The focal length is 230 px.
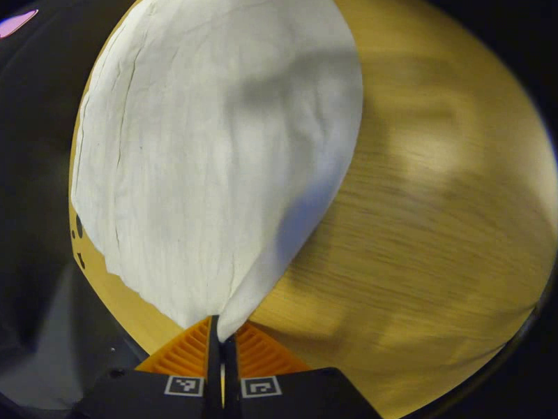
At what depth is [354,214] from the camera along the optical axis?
3.68 inches

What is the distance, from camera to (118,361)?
1.124ft

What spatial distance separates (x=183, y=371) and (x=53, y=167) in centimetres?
57.4

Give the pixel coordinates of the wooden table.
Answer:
[444, 241]

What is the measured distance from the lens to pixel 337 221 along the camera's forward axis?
0.097 meters

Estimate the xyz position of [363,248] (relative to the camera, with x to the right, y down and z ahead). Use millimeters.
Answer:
(38, 18, 92)

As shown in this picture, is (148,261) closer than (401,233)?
No

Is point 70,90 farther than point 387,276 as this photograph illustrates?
Yes

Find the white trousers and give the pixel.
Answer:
(215,137)

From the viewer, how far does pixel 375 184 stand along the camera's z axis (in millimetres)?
88

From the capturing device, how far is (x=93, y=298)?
0.389 m

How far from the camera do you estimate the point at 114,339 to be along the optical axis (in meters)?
0.377

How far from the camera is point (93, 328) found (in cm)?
34.5

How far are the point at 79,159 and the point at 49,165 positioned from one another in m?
0.145

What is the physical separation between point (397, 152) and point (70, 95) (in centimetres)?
64.8

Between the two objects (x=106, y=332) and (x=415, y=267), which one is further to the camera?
(x=106, y=332)

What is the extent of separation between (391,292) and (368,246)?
0.027 m

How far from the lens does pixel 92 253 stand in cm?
28.5

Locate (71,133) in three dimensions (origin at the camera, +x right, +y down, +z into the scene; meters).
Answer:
(-0.490, -0.230, 0.340)
